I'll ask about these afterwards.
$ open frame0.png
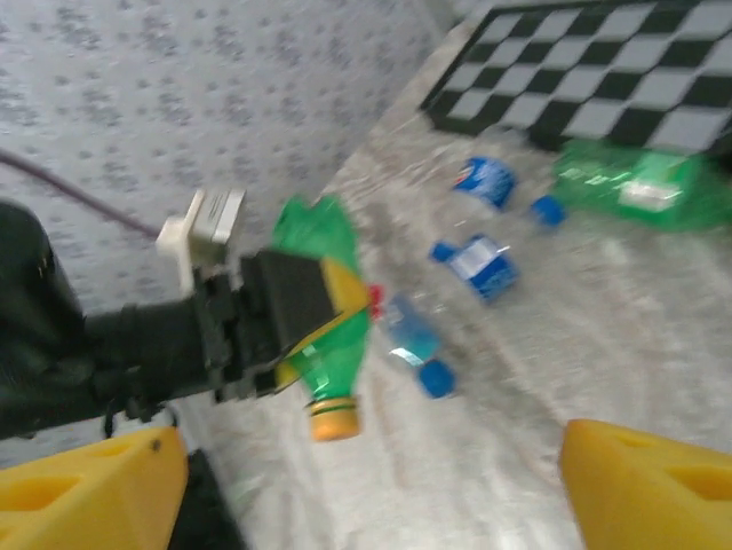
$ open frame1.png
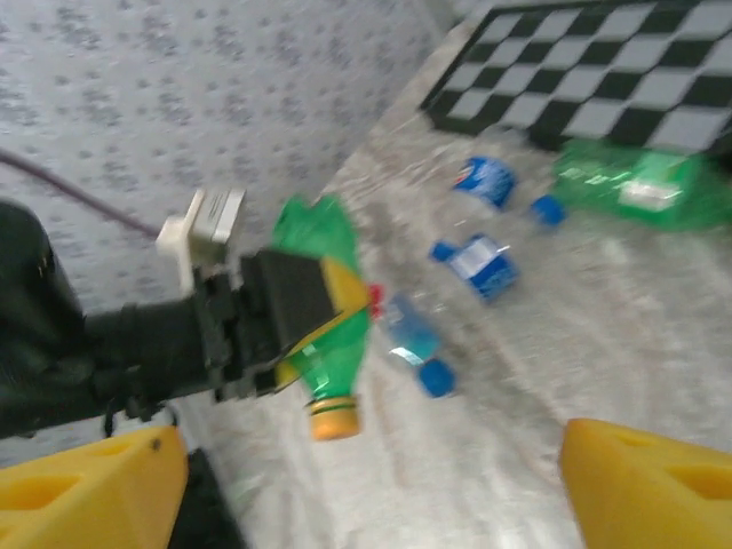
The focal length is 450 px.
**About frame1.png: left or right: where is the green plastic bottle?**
right

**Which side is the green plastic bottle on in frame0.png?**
right

